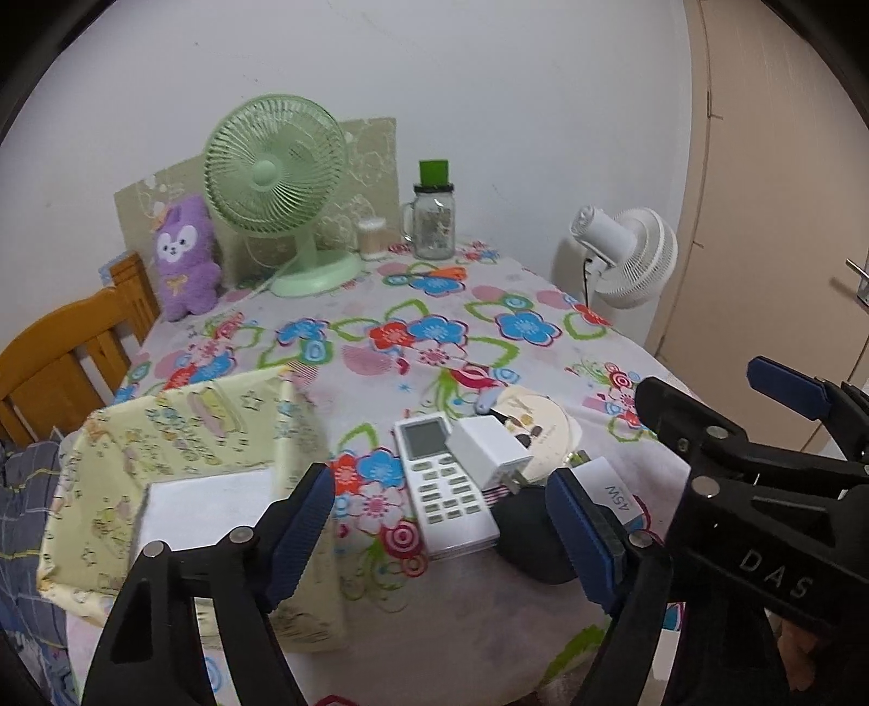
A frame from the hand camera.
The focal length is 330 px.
### Suppose someone at the camera is told the purple plush is leftward of the remote. Were they told the truth?
yes

### If this image were projected onto a thin translucent screen, which side of the green fan would the remote seem to be on, left or right, to someone standing beside the projector?
right

### If a fog effect that thickens with distance were added to this image, which of the remote or the green fan would look more washed out?
the green fan

### When the green fan is dragged toward the photo's centre, which side of it leads, left or right?
right

